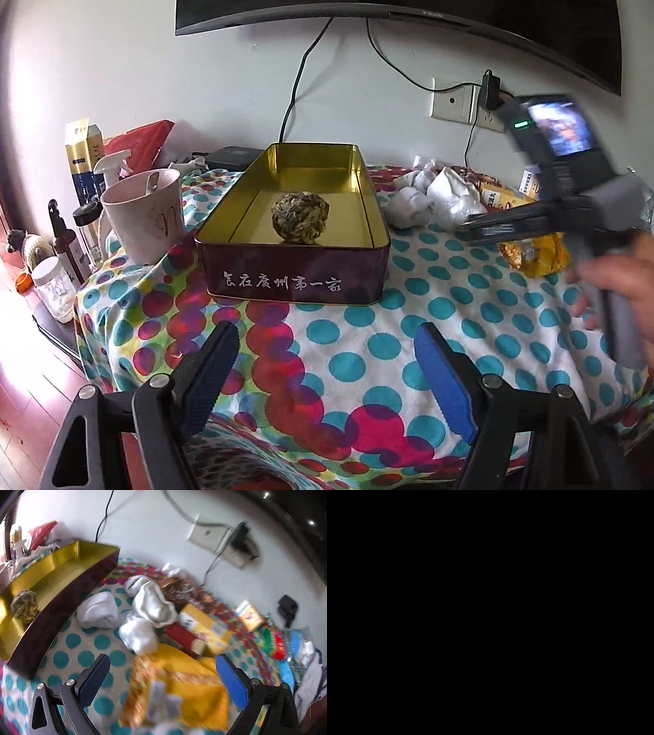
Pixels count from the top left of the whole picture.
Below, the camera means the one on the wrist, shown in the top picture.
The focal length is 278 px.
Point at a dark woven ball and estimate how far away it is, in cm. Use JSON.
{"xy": [300, 218], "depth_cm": 25.7}
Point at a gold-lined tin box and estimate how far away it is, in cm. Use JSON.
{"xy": [294, 282], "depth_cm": 21.1}
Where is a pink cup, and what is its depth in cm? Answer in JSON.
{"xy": [145, 216], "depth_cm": 22.7}
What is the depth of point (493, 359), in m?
0.169
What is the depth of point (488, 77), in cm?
38.1
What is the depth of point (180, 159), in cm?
57.8
